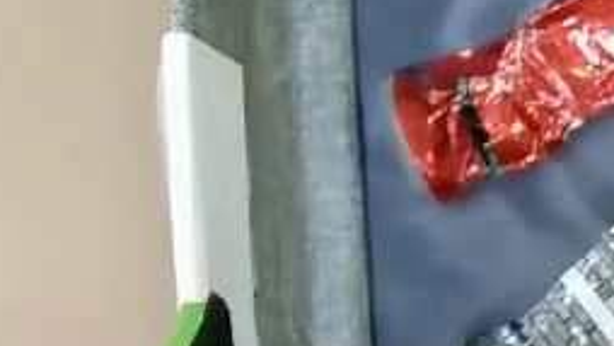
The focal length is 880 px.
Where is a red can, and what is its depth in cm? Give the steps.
Position in the image: (564, 61)
Opposite edges: (539, 10), (595, 118)
Size in pixels = sqrt((595 - 539)^2 + (118 - 10)^2) = 122 px
True size: about 4.3 cm
Depth = focal length * true size / size in pixels = 880 * 4.3 / 122 = 31.0 cm
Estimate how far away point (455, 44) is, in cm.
33.5
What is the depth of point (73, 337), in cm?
35.3
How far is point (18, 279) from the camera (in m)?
0.363
